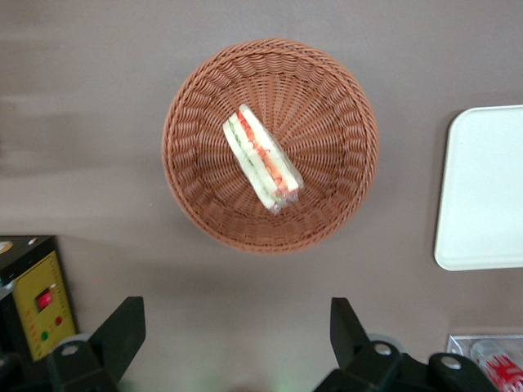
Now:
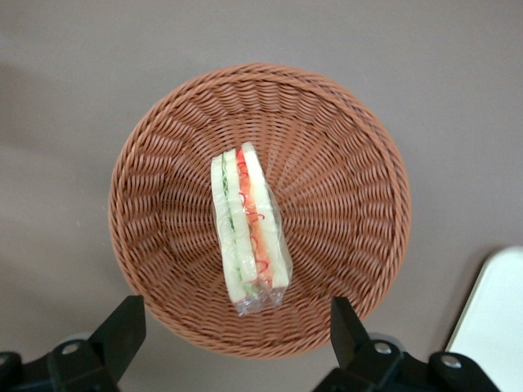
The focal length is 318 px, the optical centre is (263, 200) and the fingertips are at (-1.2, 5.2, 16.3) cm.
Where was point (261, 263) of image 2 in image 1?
[277, 179]
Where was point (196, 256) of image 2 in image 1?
[237, 197]
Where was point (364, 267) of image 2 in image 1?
[355, 162]
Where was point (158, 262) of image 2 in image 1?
[213, 209]
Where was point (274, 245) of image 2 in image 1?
[281, 165]
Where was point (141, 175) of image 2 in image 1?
[180, 154]
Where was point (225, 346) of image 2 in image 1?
[278, 248]
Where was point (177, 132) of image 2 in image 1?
[192, 116]
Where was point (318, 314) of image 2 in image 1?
[334, 206]
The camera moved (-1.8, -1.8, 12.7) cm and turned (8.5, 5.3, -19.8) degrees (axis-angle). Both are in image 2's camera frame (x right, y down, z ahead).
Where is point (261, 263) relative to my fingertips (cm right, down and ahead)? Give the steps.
In image 1: (277, 179)
Lens distortion: small
Corrected for the turn = (277, 179) rotated by (-8.5, -5.3, 19.8) degrees = (246, 226)
Shift in y = 226 − 263 = -37 px
Pixels from centre = 226 − 200 = 26 px
Depth = (focal length × move down − pixels from centre × move ahead) ÷ shift = (318 × (-1.8) − 26 × 12.7) ÷ (-37) = (-572.4 − 330.2) ÷ (-37) = -902.6 ÷ (-37) = 24.4 cm
Right of the camera = (x − centre x) × depth ÷ focal length = (261 − 263) × 24.4 ÷ 318 = -0.2 cm
Down from the camera = (y − centre y) × depth ÷ focal length = (263 − 200) × 24.4 ÷ 318 = 4.8 cm
From the fingertips = (right, down, depth) − fingertips = (-0.2, 4.8, 24.4) − (-1.2, 5.2, 16.3) = (1.0, -0.4, 8.1) cm
Between the fingers? no
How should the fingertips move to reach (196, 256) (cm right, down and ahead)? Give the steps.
In image 1: (237, 197)
Lens distortion: small
Corrected for the turn = (237, 197) rotated by (-8.5, -5.3, 19.8) degrees = (202, 230)
Shift in y = 230 − 256 = -26 px
Pixels from centre = 230 − 200 = 30 px
Depth = (focal length × move down − pixels from centre × move ahead) ÷ shift = (318 × (-1.8) − 30 × 12.7) ÷ (-26) = (-572.4 − 381) ÷ (-26) = -953.4 ÷ (-26) = 36.7 cm
Right of the camera ≈ -7.8 cm
Down from the camera ≈ 6.6 cm
From the fingertips = (right, down, depth) − fingertips = (-7.8, 6.6, 36.7) − (-1.2, 5.2, 16.3) = (-6.6, 1.4, 20.4) cm
Between the fingers? no
